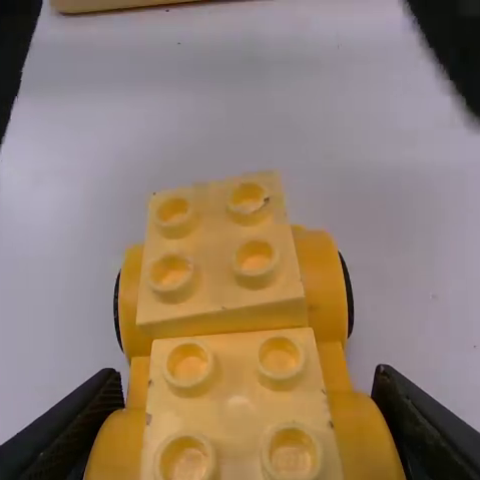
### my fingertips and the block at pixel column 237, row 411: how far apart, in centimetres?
3.0 centimetres

